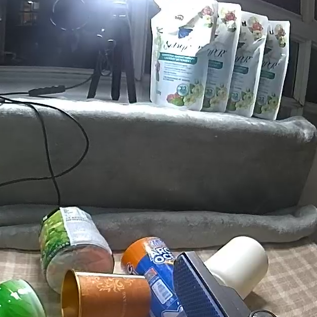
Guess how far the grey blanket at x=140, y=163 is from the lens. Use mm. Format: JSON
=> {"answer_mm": 478}
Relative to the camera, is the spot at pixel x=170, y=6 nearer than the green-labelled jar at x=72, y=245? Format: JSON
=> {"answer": false}
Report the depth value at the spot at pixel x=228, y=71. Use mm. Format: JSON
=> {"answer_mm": 622}
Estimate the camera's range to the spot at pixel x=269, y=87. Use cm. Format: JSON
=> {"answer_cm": 66.7}
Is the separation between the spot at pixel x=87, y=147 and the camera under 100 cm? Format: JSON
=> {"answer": true}
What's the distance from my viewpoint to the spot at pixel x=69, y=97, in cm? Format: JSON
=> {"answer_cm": 52.8}
